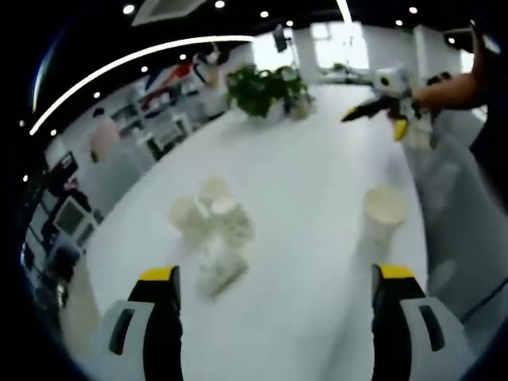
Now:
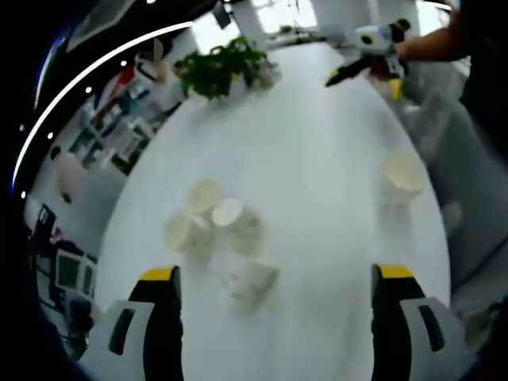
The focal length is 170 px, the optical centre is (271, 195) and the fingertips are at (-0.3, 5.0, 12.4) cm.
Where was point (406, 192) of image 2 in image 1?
[380, 225]
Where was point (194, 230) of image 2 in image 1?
[194, 212]
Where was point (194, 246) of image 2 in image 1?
[190, 225]
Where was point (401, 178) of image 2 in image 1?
[380, 212]
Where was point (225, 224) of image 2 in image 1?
[218, 213]
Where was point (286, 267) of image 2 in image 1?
[256, 266]
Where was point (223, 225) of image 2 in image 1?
[216, 213]
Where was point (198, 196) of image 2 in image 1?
[207, 187]
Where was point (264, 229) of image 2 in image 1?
[253, 230]
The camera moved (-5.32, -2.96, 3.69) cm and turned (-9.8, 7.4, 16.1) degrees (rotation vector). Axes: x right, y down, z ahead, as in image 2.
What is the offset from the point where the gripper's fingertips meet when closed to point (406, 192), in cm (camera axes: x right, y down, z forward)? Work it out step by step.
In image 1: (380, 225)
Lens distortion: too large to triangulate
Depth ≈ 16.2 cm
Right of the camera ≈ 17.0 cm
Down from the camera ≈ -0.4 cm
From the fingertips = (right, down, depth) - fingertips = (17.0, -0.4, 16.2) - (-0.3, 5.0, 12.4) = (17.3, -5.4, 3.8) cm
Between the fingers? no
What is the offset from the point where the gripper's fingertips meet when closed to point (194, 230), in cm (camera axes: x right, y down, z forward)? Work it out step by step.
In image 1: (194, 212)
Lens distortion: small
With the camera's turn undone = (194, 212) rotated by (9.8, -7.4, -16.1) degrees = (172, 208)
Parallax in x = 172 - 194 = -22 px
Pixels from centre = 172 - 271 = -99 px
Depth = (focal length * move right - pixels from centre * move ahead) / parallax = (170 * (-5.32) - (-99) * 3.69) / (-22) = (-904.4 - (-365.31)) / (-22) = -539.09 / (-22) = 24.5 cm
Right of the camera ≈ -12.2 cm
Down from the camera ≈ 5.6 cm
From the fingertips = (right, down, depth) - fingertips = (-12.2, 5.6, 24.5) - (-0.3, 5.0, 12.4) = (-11.9, 0.6, 12.1) cm
Between the fingers? no
